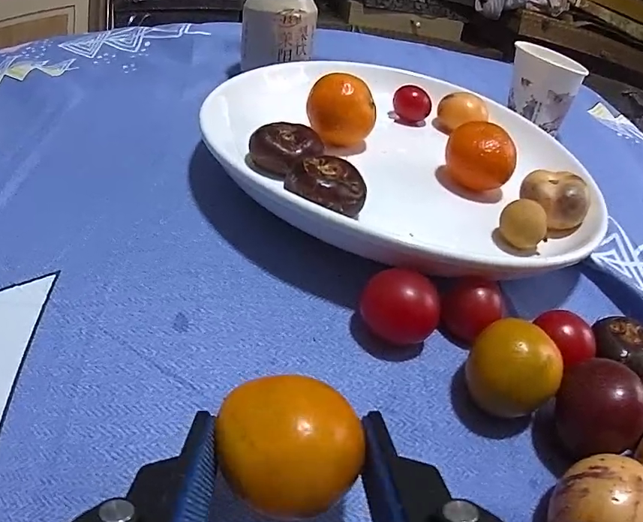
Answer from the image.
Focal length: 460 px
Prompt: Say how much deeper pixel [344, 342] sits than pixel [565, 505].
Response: 65 mm

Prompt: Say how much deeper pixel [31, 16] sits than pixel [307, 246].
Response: 741 mm

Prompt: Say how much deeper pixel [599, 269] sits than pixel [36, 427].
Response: 111 mm

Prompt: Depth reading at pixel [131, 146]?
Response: 284 mm

